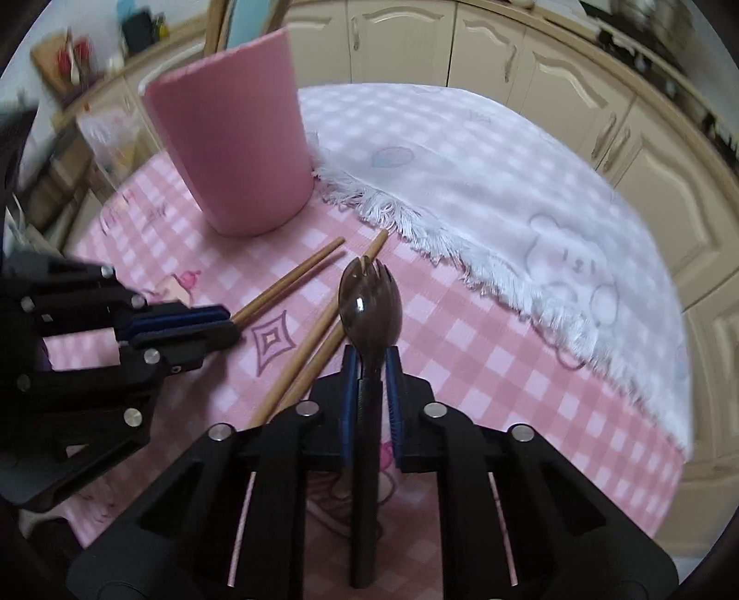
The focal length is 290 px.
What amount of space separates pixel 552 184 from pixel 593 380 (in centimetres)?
14.5

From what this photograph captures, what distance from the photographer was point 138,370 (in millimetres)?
77

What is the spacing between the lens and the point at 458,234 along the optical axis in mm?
155

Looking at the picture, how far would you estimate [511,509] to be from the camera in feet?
0.16

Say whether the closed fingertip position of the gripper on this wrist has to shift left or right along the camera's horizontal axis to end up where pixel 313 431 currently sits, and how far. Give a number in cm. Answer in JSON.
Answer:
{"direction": "left", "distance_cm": 1.8}

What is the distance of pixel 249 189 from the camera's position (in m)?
0.13

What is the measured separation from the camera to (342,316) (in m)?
0.13

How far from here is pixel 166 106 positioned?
0.08m

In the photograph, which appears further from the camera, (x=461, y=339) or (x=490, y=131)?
(x=490, y=131)

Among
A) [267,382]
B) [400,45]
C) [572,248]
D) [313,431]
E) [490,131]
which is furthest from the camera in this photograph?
[400,45]

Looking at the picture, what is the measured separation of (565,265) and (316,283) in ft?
0.48

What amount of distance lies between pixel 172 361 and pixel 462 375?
0.13 m

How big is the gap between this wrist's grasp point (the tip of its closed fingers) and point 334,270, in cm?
5.3

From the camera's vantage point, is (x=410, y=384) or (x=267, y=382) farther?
(x=267, y=382)

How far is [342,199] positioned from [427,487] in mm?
164

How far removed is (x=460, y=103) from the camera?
0.23 m

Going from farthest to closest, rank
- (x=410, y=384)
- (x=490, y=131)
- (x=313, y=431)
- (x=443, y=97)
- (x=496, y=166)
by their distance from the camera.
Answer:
(x=443, y=97) → (x=490, y=131) → (x=496, y=166) → (x=410, y=384) → (x=313, y=431)

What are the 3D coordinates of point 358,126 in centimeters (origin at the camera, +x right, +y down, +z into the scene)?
(-1.1, -13.1, 21.1)

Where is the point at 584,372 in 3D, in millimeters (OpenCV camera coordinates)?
(116, 48, 118)

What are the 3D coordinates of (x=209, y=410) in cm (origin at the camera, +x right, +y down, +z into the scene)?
(-8.2, 6.4, 11.7)

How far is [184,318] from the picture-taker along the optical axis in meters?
0.11

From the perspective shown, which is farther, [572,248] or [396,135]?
[396,135]

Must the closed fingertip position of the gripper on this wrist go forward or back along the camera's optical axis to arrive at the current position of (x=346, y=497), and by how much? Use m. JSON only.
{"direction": "back", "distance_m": 0.030}

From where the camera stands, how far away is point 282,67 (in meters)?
0.10

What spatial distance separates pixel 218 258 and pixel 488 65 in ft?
3.46

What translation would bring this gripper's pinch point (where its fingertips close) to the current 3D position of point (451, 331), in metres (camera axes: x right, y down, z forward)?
(0.038, -0.014, 0.005)
